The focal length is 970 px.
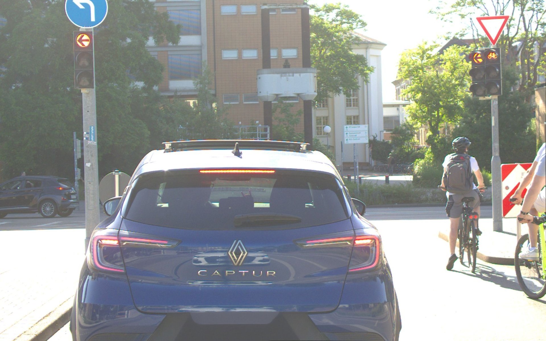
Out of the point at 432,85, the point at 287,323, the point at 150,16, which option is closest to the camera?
the point at 287,323

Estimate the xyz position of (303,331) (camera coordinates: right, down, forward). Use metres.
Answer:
(0.16, 0.83, 4.93)

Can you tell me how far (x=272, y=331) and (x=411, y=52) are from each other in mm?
75027

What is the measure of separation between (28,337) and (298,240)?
11.4 feet

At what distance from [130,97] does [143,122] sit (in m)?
2.61

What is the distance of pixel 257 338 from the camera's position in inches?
193

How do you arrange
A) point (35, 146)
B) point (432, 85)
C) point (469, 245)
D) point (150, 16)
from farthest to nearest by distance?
point (432, 85)
point (150, 16)
point (35, 146)
point (469, 245)

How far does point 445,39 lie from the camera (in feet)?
230

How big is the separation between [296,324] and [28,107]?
47.7m

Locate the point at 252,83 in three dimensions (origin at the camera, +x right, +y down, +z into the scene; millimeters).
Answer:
(-1537, -6766, 79525)

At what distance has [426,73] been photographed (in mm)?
79052

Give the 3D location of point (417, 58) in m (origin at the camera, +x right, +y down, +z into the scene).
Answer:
(11.86, -8.76, 79.13)

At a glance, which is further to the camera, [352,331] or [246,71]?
[246,71]

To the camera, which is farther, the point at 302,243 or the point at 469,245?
the point at 469,245

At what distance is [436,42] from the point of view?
7180 centimetres

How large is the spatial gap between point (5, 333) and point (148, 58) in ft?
157

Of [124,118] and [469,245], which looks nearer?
[469,245]

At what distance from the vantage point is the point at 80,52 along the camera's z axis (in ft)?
170

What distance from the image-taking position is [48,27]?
163 feet

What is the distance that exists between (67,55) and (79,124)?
377 cm

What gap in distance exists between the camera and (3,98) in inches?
1968

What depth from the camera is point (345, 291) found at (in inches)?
194

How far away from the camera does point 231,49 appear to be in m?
79.5
